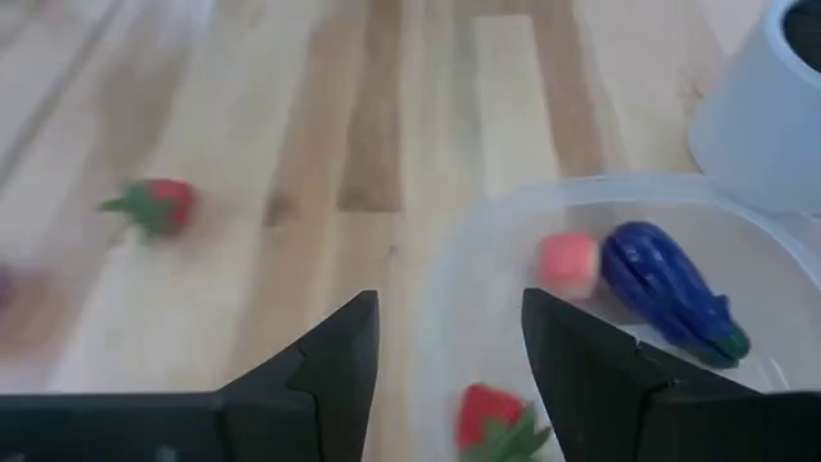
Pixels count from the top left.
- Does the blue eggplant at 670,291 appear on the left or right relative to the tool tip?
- right
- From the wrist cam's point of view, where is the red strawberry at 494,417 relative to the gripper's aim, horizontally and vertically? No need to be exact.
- 2 centimeters to the right, 6 centimeters down
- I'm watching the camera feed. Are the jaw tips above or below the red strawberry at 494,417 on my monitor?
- above
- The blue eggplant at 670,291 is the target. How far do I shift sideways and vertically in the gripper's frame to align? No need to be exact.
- 10 centimeters to the right, 3 centimeters down
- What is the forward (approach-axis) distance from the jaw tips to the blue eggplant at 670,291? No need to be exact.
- 6 centimeters
